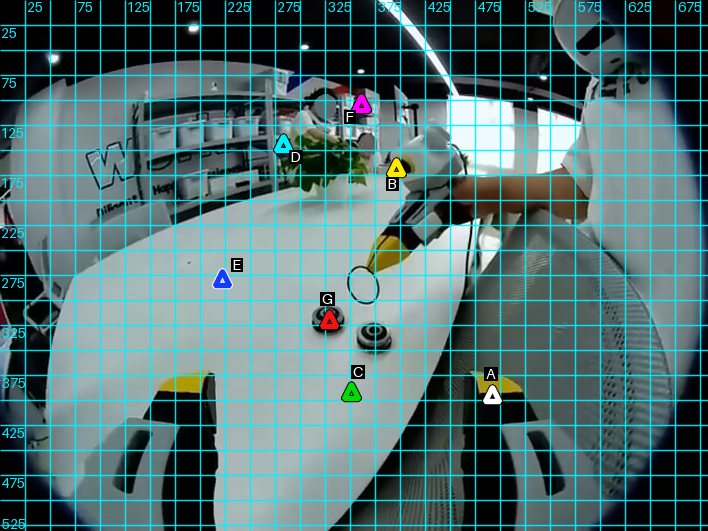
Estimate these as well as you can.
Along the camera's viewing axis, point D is 2.780 m out.
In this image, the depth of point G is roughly 0.295 m.
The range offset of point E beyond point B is 0.156 m.
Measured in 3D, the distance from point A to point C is 0.171 m.
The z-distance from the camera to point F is 3.629 m.
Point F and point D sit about 2.002 m from each other.
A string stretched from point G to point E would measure 0.275 m.
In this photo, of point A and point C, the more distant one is point C.
